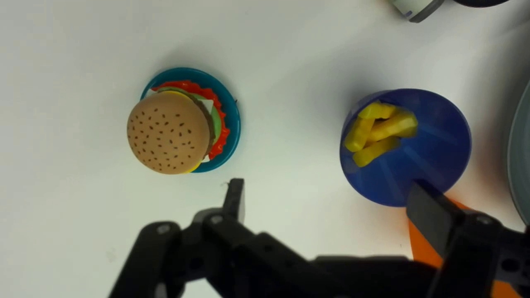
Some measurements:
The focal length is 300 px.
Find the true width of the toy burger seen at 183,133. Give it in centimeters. ~9.1 centimetres
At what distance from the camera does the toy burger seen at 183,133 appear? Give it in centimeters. ~22.5 centimetres
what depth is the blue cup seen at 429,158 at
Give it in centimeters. ~21.9 centimetres
